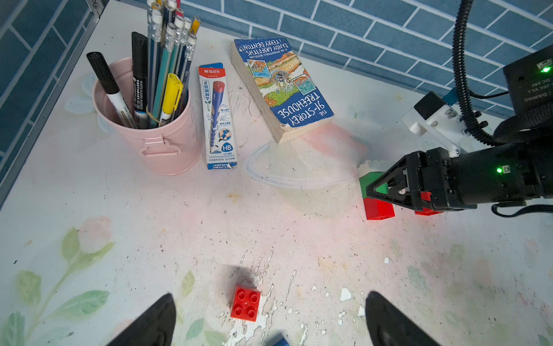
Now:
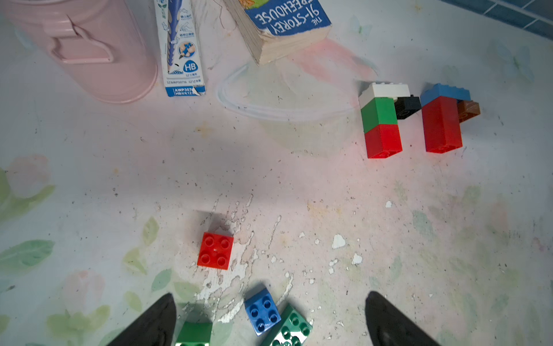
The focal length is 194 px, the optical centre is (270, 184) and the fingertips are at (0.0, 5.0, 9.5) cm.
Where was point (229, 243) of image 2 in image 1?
[258, 297]
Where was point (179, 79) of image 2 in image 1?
[218, 157]
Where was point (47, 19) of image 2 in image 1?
[148, 137]
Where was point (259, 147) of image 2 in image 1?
[278, 210]
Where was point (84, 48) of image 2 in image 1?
[162, 147]
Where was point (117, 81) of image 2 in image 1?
[175, 163]
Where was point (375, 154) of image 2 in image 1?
[372, 216]
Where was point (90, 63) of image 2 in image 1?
[163, 155]
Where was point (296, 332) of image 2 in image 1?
out of view
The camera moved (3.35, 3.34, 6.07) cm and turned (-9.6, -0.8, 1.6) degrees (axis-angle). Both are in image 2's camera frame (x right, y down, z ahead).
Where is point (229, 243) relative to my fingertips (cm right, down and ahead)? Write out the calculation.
Same point in image 1: (258, 297)
Lens distortion: small
Corrected for the turn = (258, 297) rotated by (9.6, 0.8, -1.6) degrees = (264, 257)
Parallax in x = 264 − 229 = 35 px
Pixels from centre = 264 − 270 = -6 px
Depth = (focal length × move right − pixels from centre × move ahead) / parallax = (194 × 3.35 − (-6) × 6.07) / 35 = (649.9 − (-36.42)) / 35 = 686.32 / 35 = 19.6 cm
Right of the camera ≈ -4.1 cm
Down from the camera ≈ 5.5 cm
From the fingertips = (right, down, depth) − fingertips = (-4.1, 5.5, 19.6) − (0.0, 5.0, 9.5) = (-4.1, 0.5, 10.1) cm
Would the fingertips close on that exact spot? no
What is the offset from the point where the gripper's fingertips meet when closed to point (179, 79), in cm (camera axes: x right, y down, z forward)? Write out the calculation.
Same point in image 1: (218, 157)
Lens distortion: small, but non-square pixels can throw off triangulation
Depth by eye ≈ 24.7 cm
Right of the camera ≈ -11.5 cm
Down from the camera ≈ -12.6 cm
From the fingertips = (right, down, depth) − fingertips = (-11.5, -12.6, 24.7) − (0.0, 5.0, 9.5) = (-11.5, -17.6, 15.2) cm
Would the fingertips close on that exact spot? no
